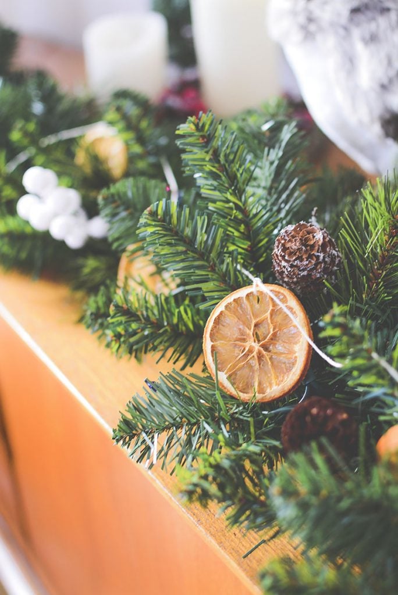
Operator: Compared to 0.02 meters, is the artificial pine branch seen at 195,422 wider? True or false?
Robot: true
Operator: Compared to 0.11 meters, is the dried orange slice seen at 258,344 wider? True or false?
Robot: false
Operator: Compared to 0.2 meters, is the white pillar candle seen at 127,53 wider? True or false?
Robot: false
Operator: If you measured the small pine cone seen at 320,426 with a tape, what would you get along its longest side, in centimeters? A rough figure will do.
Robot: That's around 3 centimeters.
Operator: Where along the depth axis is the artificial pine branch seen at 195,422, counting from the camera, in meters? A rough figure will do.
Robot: About 0.45 meters from the camera.
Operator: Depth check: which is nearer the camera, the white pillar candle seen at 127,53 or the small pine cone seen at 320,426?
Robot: The small pine cone is closer.
